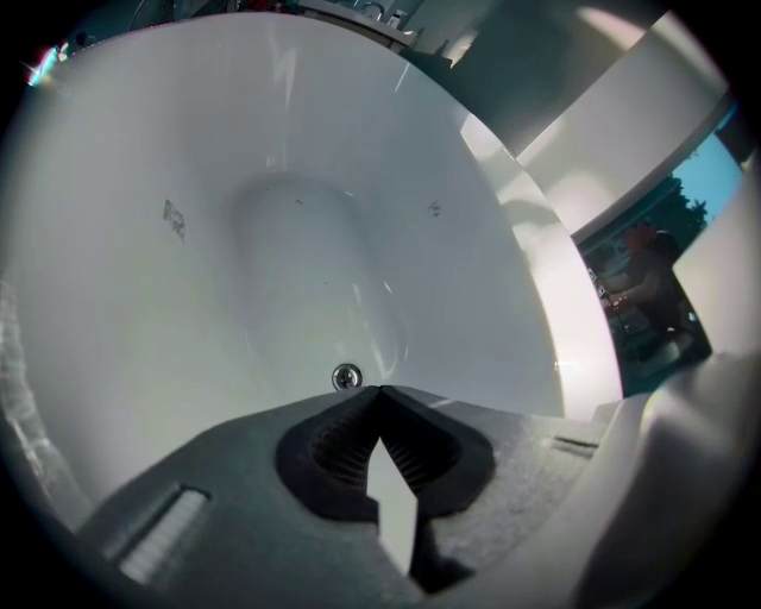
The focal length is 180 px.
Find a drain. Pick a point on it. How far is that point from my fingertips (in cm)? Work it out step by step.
Where the fingertips would meet: at (392, 383), depth ~ 11.0 cm
Drain: at (346, 376), depth ~ 38.5 cm
Ahead = object depth - fingertip depth = 38.5 - 11.0 = 27.5 cm
Right of the fingertips ~ -8.4 cm
Down from the fingertips ~ 11.9 cm
Distance = sqrt(ahead**2 + right**2 + down**2) = sqrt(27.5**2 + (-8.4)**2 + 11.9**2) = 31.1 cm
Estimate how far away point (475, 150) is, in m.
0.307
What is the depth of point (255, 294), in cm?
38.2
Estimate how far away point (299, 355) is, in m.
0.367
